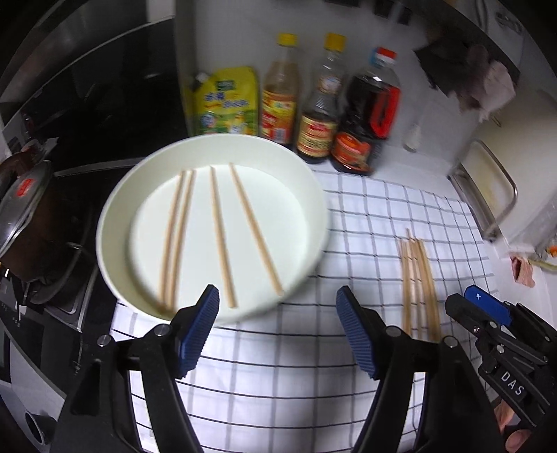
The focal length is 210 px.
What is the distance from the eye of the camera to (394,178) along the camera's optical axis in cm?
41.2

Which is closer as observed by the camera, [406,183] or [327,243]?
[327,243]

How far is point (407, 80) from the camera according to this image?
0.938 feet

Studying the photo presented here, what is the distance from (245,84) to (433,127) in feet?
1.43

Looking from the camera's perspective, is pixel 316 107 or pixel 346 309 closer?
pixel 346 309

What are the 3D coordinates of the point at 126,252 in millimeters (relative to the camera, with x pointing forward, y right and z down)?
(242, -211, 26)

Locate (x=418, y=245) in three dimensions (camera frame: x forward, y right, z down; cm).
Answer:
(31.2, 24.3, 2.0)

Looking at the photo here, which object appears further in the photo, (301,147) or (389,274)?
(301,147)

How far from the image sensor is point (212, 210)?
0.29 meters

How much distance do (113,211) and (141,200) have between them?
62 millimetres

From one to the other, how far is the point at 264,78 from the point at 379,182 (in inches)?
11.63

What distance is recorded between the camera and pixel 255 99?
350 millimetres

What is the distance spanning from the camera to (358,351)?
78 millimetres

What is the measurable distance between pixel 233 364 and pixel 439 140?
62.2 centimetres

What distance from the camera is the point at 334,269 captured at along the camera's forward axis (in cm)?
28.1

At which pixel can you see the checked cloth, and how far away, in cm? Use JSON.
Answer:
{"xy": [278, 366], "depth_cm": 20.8}

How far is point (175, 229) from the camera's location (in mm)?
270

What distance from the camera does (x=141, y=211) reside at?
28.3 centimetres

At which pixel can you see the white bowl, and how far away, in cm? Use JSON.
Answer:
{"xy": [115, 223], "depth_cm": 23.1}
